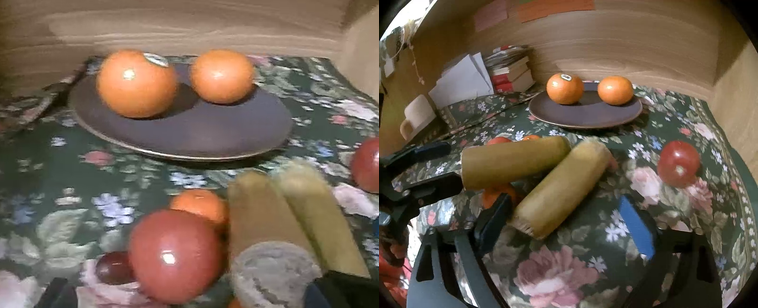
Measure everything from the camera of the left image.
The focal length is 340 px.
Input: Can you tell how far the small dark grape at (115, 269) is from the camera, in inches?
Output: 6.6 in or so.
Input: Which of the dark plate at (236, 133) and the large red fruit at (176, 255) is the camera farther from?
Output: Probably the dark plate.
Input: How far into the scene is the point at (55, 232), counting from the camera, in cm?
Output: Estimated at 19.1 cm.
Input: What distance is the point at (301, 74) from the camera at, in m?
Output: Maybe 0.460 m.
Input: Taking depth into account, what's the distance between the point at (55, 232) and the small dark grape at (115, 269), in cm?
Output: approx 5.0 cm
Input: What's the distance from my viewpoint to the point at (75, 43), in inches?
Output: I'd say 14.7 in.
